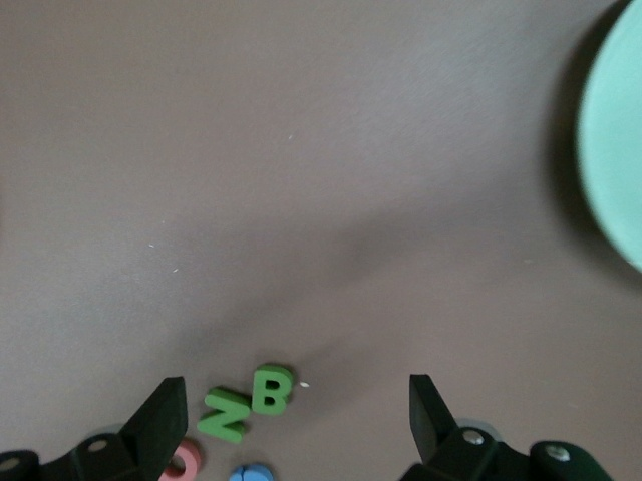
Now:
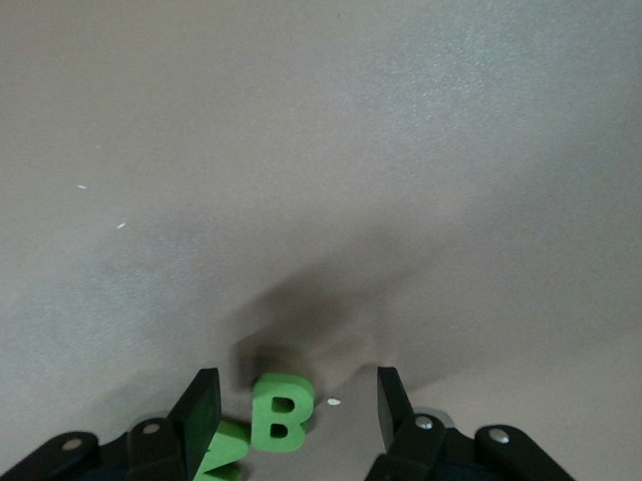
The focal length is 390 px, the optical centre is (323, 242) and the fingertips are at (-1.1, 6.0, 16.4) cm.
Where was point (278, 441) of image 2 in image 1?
[269, 407]
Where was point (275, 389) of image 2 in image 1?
[267, 374]
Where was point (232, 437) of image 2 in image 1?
[239, 403]
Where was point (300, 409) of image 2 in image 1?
[283, 388]
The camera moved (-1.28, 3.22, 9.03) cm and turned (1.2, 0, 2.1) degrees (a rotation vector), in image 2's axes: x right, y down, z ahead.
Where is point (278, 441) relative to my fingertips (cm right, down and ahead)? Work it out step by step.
Same point in image 1: (269, 407)
Lens distortion: small
With the camera's turn undone = (269, 407) rotated by (-1.2, 0, -2.1) degrees = (275, 419)
Disparity in y = 419 - 441 = -22 px
Pixels from centre = 419 - 242 = 177 px
Depth = (focal length * move down - pixels from centre * move ahead) / disparity = (390 * 3.22 - 177 * 9.03) / (-22) = (1255.8 - 1598.31) / (-22) = -342.51 / (-22) = 15.6 cm
Right of the camera = (x - centre x) * depth / focal length = (278 - 323) * 15.6 / 390 = -1.8 cm
Down from the camera = (y - centre y) * depth / focal length = (441 - 242) * 15.6 / 390 = 8.0 cm
From the fingertips = (right, down, depth) - fingertips = (-1.8, 8.0, 15.6) - (-1.1, 6.0, 16.4) = (-0.7, 2.0, -0.8) cm
Would closing now pinch that exact spot? no
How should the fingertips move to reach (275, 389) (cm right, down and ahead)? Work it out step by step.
Same point in image 1: (267, 374)
Lens distortion: small
With the camera's turn undone = (267, 374) rotated by (-1.2, 0, -2.1) degrees = (272, 385)
Disparity in y = 385 - 389 = -4 px, too small to triangulate
Depth by eye: about 15.1 cm
Right of the camera = (x - centre x) * depth / focal length = (275 - 323) * 15.1 / 390 = -1.9 cm
Down from the camera = (y - centre y) * depth / focal length = (389 - 242) * 15.1 / 390 = 5.7 cm
From the fingertips = (right, down, depth) - fingertips = (-1.9, 5.7, 15.1) - (-1.1, 6.0, 16.4) = (-0.8, -0.3, -1.3) cm
Would closing now pinch that exact spot? yes
